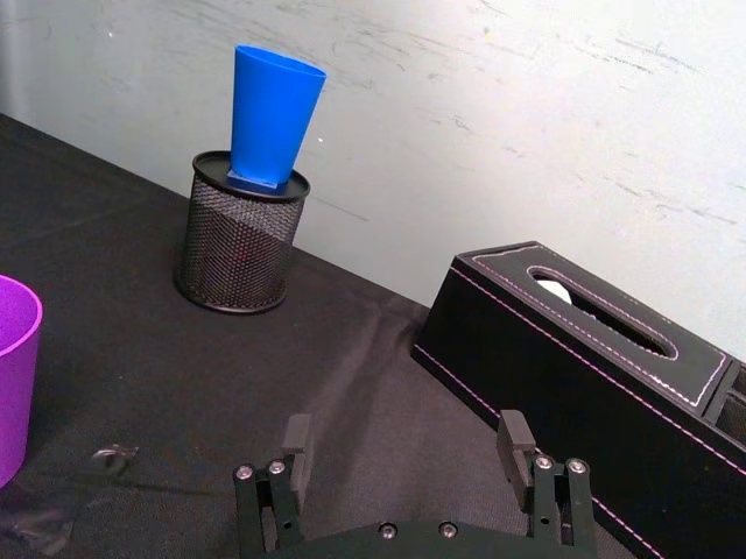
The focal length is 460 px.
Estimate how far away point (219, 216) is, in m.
0.310
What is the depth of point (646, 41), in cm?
51.4
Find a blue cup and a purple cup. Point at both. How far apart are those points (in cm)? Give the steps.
Blue cup: at (275, 86), depth ≈ 29.2 cm
Purple cup: at (19, 302), depth ≈ 18.7 cm
Difference in the image plane ≈ 15.7 cm
Depth difference = 29.2 - 18.7 = 10.5 cm
Total distance = √(difference in the image plane² + depth difference²) = √(15.7² + 10.5²) = 18.9 cm
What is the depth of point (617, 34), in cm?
52.0
